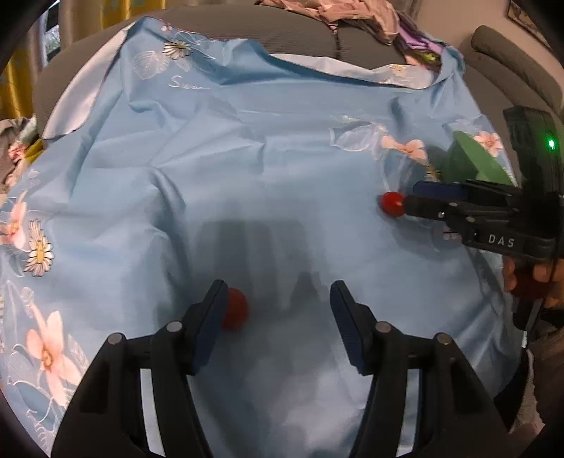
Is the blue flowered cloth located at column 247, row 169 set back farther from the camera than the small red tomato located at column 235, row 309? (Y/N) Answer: Y.
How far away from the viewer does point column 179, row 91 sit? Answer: 305mm.
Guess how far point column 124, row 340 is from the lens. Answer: 62mm.
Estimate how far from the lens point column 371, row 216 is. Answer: 205mm.
